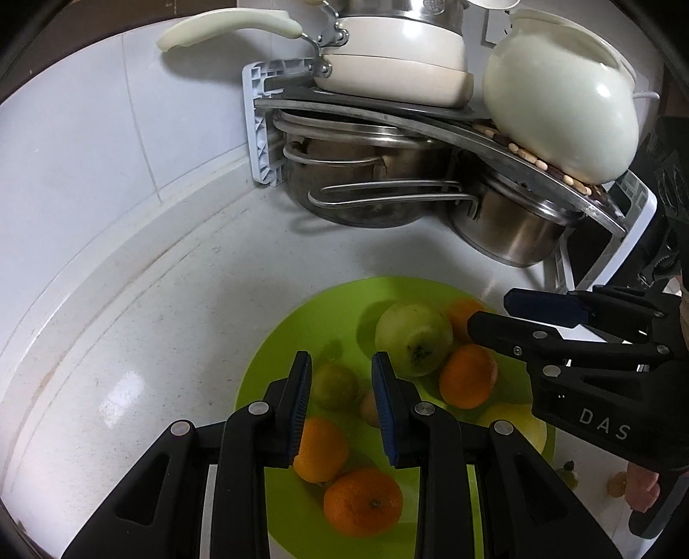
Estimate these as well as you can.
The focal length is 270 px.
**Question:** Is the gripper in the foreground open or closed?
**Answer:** The gripper is open.

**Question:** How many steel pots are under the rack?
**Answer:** There are two steel pots under the rack.

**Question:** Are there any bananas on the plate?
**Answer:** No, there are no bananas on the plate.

**Question:** The pot rack at pixel (258, 124) or the white table at pixel (129, 344): which one is nearer the camera? Reply in plain English.
**Answer:** Between the pot rack at pixel (258, 124) and the white table at pixel (129, 344), the one closer to the camera is the white table.

